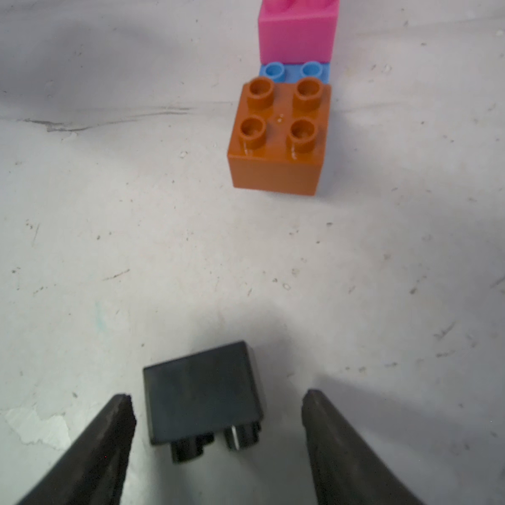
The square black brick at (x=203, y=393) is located 2 cm from the end effector's fingertips.
